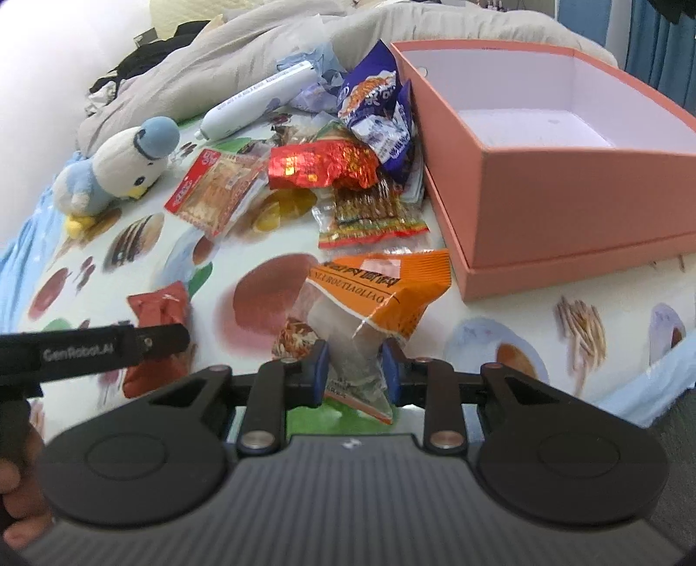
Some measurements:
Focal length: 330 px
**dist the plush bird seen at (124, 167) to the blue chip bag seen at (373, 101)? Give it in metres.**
0.360 metres

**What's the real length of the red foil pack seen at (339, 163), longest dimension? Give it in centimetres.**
10.4 centimetres

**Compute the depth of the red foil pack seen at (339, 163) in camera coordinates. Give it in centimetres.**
28.6 centimetres

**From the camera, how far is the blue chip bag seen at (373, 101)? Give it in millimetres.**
312 millimetres

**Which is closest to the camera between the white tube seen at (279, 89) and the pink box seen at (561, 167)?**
the pink box

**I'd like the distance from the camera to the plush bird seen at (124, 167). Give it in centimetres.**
36.9 centimetres

